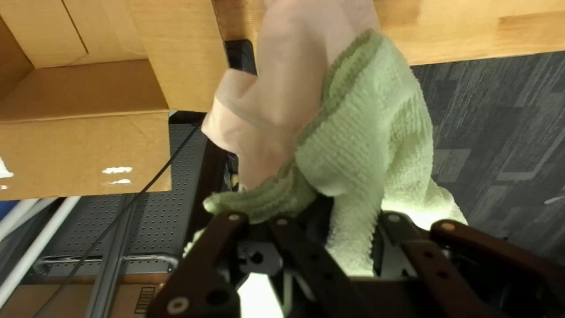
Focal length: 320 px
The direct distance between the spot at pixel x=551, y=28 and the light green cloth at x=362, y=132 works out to 61.9 centimeters.
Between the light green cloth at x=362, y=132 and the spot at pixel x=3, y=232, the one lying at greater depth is the spot at pixel x=3, y=232.
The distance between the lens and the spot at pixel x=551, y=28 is 54.5 centimeters.
